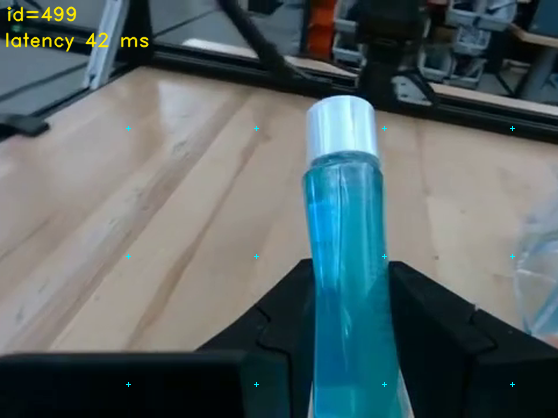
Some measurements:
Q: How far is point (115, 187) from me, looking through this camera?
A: It's 347 millimeters away.
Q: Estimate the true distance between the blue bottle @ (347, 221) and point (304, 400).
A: approx 44 millimeters
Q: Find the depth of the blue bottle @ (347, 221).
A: Looks like 98 millimeters.
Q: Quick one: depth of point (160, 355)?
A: It's 37 millimeters away.
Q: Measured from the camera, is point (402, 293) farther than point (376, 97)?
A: No
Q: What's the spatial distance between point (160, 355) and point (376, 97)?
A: It's about 553 millimeters.
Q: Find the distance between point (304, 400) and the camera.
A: Roughly 74 millimeters from the viewpoint.
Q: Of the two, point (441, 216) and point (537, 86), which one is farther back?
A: Point (537, 86) sits farther back.
